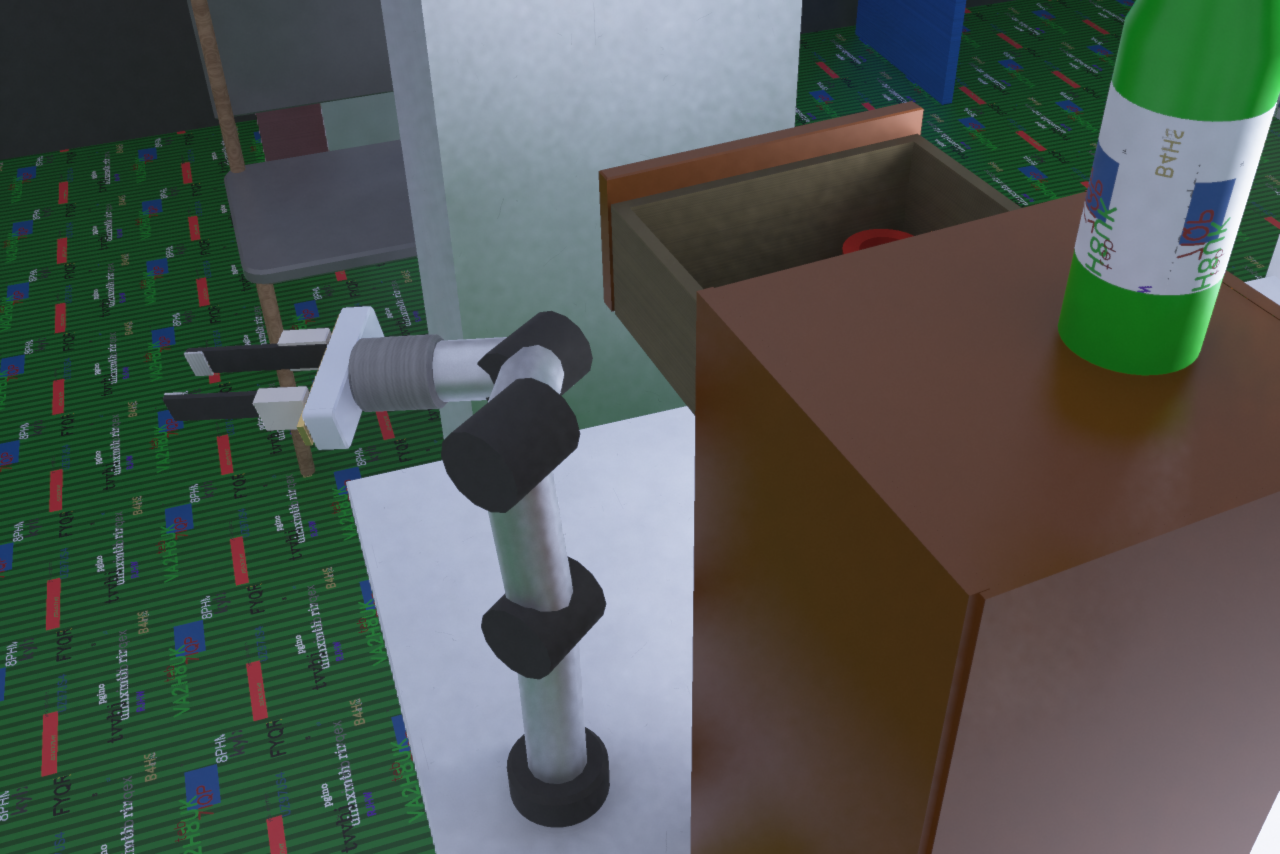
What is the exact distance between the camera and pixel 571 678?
0.896 meters

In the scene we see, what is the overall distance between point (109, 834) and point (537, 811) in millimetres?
1193

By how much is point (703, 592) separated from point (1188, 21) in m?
0.378

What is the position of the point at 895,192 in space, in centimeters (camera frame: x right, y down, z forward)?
(15.7, -14.4, 79.6)

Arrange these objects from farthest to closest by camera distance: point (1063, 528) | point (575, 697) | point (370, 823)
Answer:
1. point (370, 823)
2. point (575, 697)
3. point (1063, 528)

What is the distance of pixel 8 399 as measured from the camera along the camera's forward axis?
2706 millimetres

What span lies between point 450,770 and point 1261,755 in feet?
1.967

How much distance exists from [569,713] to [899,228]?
1.320ft

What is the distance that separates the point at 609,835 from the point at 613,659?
0.561 ft

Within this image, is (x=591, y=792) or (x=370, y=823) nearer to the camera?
(x=591, y=792)

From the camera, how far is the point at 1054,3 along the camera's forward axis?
14.207 ft

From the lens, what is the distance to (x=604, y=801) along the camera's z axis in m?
0.981

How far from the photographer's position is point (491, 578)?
1.174 m

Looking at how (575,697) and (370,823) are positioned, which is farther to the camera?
(370,823)

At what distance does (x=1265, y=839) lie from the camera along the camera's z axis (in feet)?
3.118

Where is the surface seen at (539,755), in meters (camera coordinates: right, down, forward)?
(-0.073, 0.238, 0.941)

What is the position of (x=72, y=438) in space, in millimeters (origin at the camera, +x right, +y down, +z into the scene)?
(-1136, 23, 2600)

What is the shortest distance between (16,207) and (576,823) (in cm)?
298.2

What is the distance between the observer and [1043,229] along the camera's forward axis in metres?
0.643

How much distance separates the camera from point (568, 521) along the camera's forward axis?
4.042ft

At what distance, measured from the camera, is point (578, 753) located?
949 mm

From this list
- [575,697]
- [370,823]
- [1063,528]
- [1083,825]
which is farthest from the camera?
[370,823]

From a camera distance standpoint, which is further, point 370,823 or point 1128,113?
point 370,823
